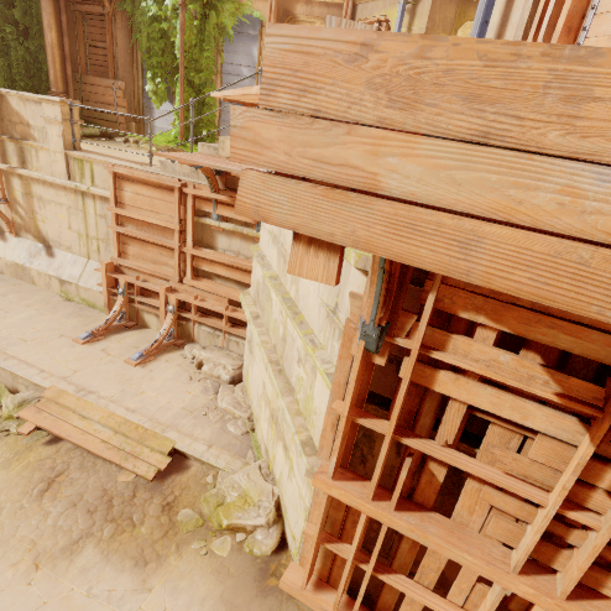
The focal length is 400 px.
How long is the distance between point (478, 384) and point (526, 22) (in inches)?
151

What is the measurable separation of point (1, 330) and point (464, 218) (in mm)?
10230

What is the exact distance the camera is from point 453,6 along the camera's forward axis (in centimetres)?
898

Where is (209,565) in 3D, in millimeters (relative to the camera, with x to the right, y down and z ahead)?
(-1162, 3177, 4729)

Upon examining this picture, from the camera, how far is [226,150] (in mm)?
7764

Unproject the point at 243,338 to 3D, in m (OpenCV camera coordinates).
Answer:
(-1.35, 0.73, 8.64)

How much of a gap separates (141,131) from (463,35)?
10.7 meters

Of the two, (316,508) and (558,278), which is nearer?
(558,278)

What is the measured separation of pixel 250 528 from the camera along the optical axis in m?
5.05

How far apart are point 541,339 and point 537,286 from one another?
1588 millimetres

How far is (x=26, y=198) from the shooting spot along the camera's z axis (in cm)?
1031

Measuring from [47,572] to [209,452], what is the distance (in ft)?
7.84

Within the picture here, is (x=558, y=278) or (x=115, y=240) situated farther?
(x=115, y=240)

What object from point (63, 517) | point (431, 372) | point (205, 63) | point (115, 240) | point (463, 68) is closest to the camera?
point (463, 68)

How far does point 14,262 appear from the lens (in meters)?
10.7

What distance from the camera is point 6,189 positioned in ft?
34.4

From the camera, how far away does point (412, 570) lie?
380 cm

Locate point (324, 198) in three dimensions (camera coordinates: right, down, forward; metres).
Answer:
(0.06, -0.35, 1.32)

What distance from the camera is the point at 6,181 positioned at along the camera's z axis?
34.0 ft

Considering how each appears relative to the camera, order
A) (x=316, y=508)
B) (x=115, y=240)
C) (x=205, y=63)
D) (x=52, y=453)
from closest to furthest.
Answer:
(x=316, y=508) < (x=52, y=453) < (x=115, y=240) < (x=205, y=63)

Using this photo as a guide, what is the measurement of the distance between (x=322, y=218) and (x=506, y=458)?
7.95 ft

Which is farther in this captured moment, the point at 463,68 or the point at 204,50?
the point at 204,50

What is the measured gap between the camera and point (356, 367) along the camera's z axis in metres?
2.99
